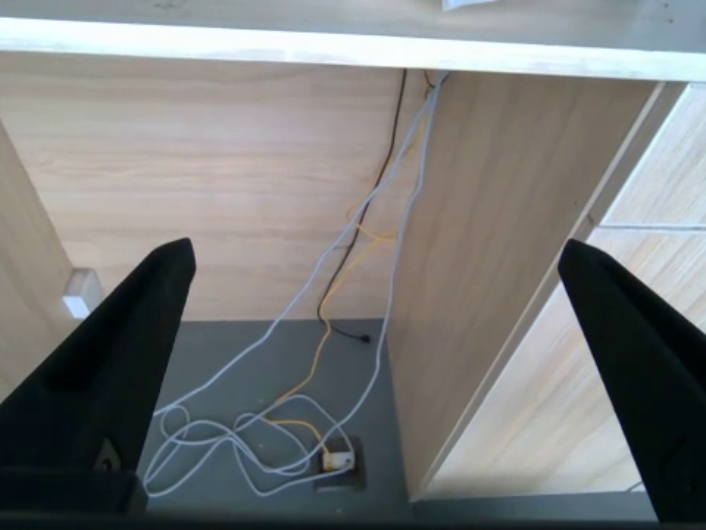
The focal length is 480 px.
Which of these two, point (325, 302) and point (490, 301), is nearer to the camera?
point (490, 301)

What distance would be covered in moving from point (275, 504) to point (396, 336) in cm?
43.1

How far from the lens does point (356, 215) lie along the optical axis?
1004 millimetres

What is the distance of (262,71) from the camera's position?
0.80 m

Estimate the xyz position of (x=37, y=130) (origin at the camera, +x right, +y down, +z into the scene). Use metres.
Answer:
(-0.534, -0.228, 0.836)

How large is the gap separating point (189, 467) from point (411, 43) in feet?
3.29

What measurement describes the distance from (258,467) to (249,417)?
10.8cm

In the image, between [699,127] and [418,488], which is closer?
[699,127]

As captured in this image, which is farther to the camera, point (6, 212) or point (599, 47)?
point (6, 212)

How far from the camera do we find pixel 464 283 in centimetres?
70.4

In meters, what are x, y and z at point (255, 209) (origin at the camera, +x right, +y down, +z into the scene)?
(-0.194, -0.108, 0.987)

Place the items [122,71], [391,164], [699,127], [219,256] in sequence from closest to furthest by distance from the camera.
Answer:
1. [699,127]
2. [122,71]
3. [391,164]
4. [219,256]

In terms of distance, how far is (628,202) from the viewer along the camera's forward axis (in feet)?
1.21

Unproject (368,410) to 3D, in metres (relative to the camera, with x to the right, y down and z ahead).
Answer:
(0.036, 0.331, 1.116)

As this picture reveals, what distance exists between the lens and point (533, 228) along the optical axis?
510mm

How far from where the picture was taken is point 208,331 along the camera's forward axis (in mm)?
1212

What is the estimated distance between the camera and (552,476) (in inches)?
33.11

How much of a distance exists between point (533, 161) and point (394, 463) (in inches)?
29.93

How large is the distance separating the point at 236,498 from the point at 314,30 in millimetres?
974

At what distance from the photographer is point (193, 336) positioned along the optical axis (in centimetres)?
120.0

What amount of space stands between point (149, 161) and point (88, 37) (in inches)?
27.37

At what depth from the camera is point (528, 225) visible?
0.52m

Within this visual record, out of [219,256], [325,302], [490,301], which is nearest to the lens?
[490,301]
